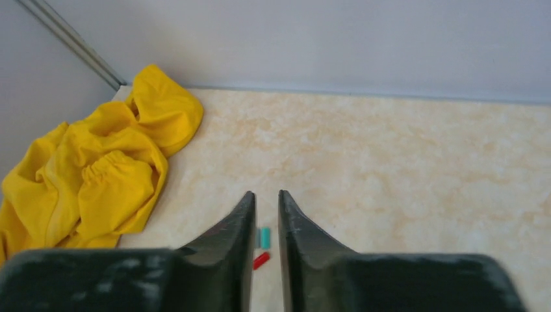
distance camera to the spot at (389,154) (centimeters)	43.6
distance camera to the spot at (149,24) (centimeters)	54.9
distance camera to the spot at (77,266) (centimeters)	3.3
